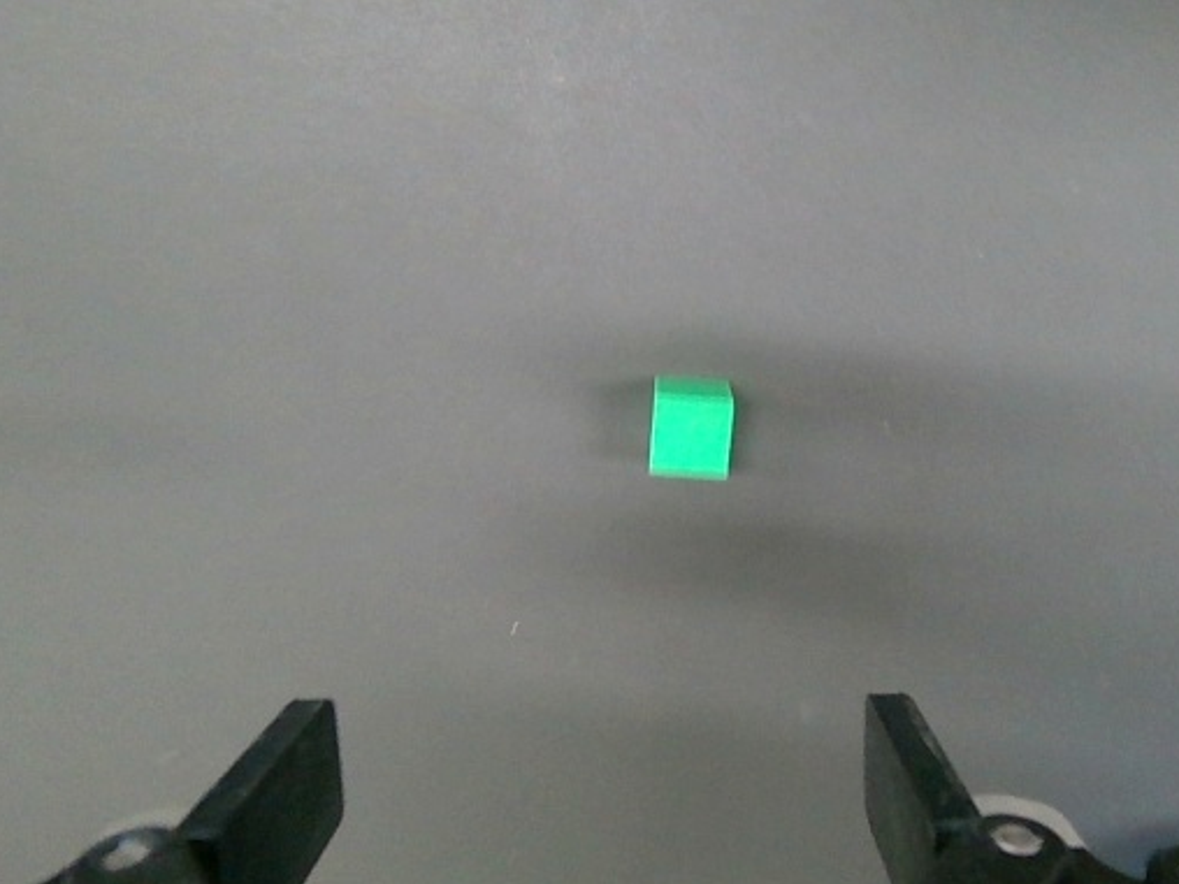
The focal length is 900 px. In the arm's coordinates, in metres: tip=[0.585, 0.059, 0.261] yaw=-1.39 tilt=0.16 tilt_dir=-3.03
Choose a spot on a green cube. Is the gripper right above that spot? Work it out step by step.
Green cube: at (692, 407)
Spot straight below the gripper: (644, 408)
Offset right in the image ≈ 0.021 m
Offset up in the image ≈ 0.006 m
Image right, in the arm's axes = (cos(yaw), sin(yaw)) = (cos(-1.39), sin(-1.39)) = (0.180, -0.984)
Image up, in the arm's axes = (-sin(yaw), cos(yaw)) = (0.984, 0.180)
Move = offset right × image right + offset up × image up = 0.021 × (0.180, -0.984) + 0.006 × (0.984, 0.180) = (0.010, -0.020) m
New position = tip + move = (0.585, 0.059) + (0.010, -0.020) = (0.595, 0.039) m
Distance to move = √(0.010² + (-0.020)²) = 0.022 m
Lined up (within 0.02 m)? 0.022 ≥ 0.02, so no
